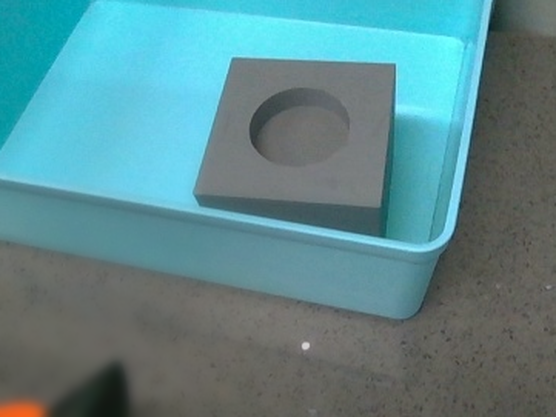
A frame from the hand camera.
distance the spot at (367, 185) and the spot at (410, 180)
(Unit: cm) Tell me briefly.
Estimated: 10.2 centimetres.
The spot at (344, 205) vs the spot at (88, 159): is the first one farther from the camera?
Nope
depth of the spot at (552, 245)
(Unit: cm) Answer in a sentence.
Its depth is about 34.2 centimetres.
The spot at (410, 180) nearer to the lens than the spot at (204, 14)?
Yep
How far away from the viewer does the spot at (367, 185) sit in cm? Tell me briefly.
Close to 28.5 centimetres.
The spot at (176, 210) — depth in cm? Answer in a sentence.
I'd estimate 27.1 centimetres.
